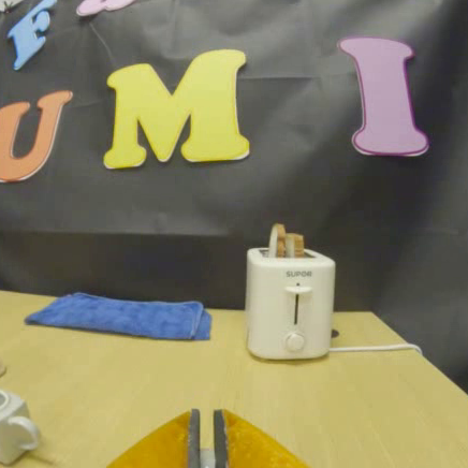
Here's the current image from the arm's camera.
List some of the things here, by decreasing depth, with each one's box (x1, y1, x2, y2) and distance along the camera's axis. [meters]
- yellow letter: [103, 49, 249, 170], 0.676 m
- blue towel: [25, 293, 211, 340], 0.632 m
- purple letter: [339, 36, 428, 157], 0.536 m
- white toaster: [245, 248, 335, 360], 0.462 m

